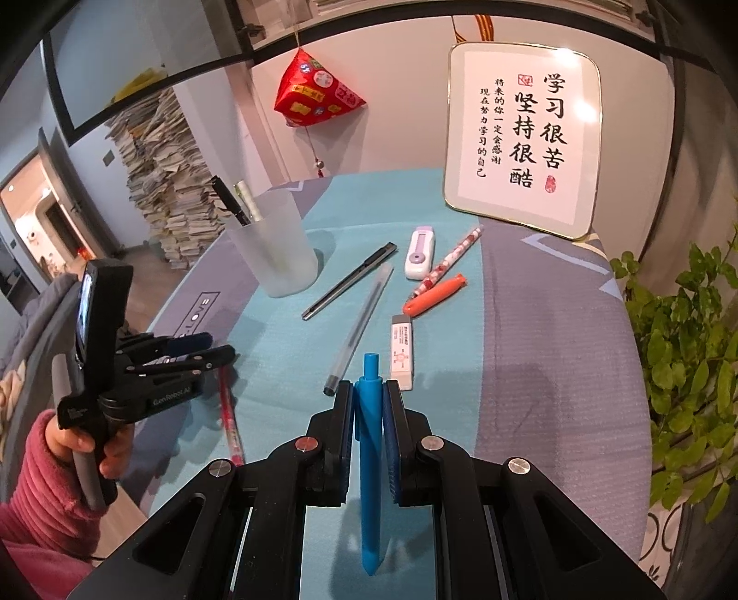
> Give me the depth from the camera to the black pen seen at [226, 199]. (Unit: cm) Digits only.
24.8
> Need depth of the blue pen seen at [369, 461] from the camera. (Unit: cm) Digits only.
11.1
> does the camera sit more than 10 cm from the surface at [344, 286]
Yes
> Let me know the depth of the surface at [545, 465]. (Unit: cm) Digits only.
13.9
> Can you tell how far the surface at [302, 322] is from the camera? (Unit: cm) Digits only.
27.2
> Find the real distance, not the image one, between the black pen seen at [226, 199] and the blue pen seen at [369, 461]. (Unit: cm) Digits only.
26.9
